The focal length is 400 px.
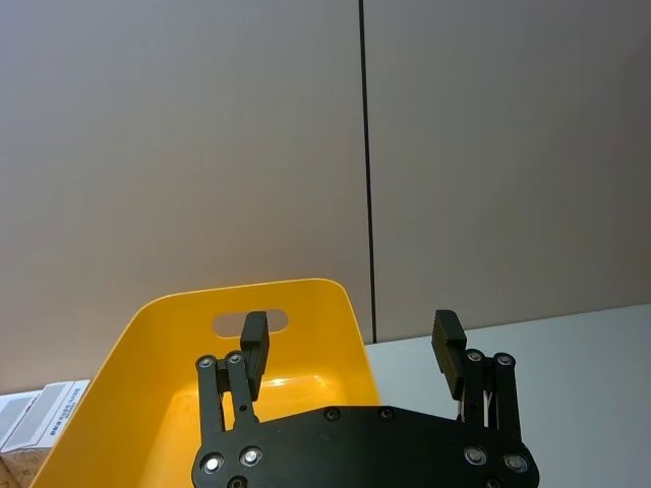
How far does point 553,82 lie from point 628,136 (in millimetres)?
110

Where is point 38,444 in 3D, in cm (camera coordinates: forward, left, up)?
(26.2, 19.2, -13.3)

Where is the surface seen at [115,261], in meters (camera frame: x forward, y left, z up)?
(0.412, 0.220, -0.018)

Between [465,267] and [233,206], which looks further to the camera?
[465,267]

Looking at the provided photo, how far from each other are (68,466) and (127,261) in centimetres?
20.9

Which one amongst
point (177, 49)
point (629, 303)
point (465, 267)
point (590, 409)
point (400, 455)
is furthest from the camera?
point (629, 303)

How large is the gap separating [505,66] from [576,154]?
128mm

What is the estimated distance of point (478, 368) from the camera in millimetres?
145

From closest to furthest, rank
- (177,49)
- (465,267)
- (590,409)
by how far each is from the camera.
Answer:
(177,49) → (590,409) → (465,267)

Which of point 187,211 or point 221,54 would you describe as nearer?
point 221,54

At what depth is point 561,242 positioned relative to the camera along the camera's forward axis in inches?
18.21

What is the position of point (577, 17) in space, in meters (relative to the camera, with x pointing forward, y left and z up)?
(0.362, -0.228, 0.207)

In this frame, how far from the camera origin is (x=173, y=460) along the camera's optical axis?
1.188ft

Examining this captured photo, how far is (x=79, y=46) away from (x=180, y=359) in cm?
30.5

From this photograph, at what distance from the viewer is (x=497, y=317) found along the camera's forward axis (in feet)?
1.64

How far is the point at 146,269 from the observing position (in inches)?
16.51

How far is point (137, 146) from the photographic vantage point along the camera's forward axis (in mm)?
367

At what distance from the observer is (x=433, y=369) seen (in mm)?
449

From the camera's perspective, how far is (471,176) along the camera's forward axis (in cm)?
41.6

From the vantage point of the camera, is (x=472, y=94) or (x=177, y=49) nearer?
(x=177, y=49)

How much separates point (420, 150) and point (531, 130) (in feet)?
0.38

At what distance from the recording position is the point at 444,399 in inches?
16.13

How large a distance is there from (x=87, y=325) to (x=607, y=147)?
594mm
